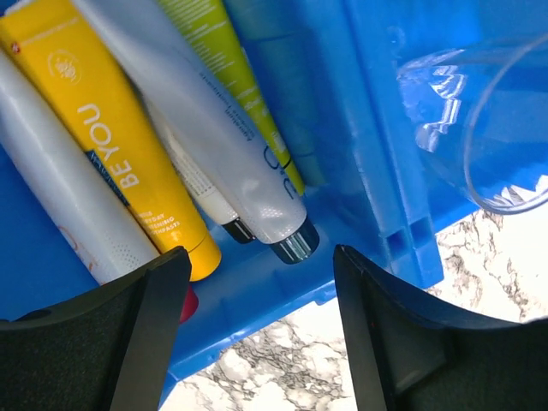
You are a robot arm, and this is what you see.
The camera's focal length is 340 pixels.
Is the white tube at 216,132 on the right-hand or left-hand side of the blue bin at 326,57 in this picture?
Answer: left
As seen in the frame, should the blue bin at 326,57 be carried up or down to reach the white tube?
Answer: down
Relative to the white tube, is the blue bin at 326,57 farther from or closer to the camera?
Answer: closer
